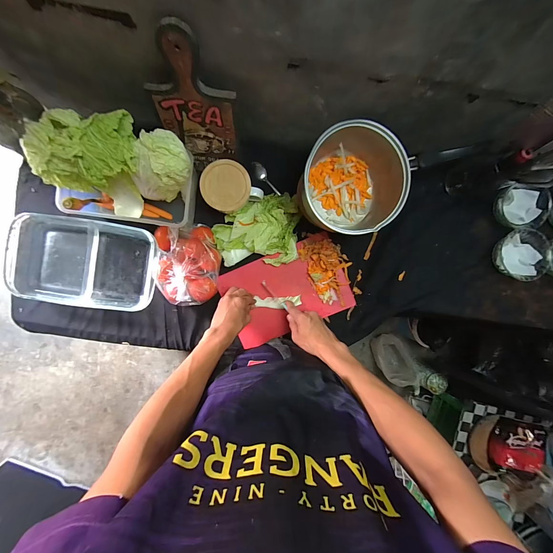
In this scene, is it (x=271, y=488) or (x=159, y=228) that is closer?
(x=271, y=488)

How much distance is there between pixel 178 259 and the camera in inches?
21.24

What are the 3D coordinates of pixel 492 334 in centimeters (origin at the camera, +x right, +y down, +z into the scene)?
(75.8, 20.5, 94.8)

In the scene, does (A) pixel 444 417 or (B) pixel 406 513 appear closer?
(B) pixel 406 513

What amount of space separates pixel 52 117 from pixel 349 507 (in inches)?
23.97

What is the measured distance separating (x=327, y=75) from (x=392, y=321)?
1.182m

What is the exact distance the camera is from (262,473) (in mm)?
265

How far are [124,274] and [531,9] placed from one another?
0.729 meters

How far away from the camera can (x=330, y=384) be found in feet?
1.327

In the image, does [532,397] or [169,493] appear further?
[532,397]

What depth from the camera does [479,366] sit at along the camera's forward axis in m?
0.971

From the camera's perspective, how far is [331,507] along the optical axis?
0.240 meters

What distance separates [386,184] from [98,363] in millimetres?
1393

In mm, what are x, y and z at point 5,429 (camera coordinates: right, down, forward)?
(-1217, 688, 1211)

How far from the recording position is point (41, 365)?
1225 millimetres

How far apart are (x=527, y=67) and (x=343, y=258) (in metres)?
0.397

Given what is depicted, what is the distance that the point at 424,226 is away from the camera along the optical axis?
606 mm

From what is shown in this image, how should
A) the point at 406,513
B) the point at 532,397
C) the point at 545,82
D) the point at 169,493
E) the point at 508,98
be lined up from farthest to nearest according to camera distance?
the point at 532,397
the point at 508,98
the point at 545,82
the point at 406,513
the point at 169,493

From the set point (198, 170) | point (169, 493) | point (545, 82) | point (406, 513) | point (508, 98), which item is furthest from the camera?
point (198, 170)

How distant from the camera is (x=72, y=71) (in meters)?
0.445

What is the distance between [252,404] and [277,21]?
0.472 m

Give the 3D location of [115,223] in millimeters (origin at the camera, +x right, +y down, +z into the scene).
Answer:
(-348, -115, 581)

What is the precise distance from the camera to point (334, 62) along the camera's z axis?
1.233ft
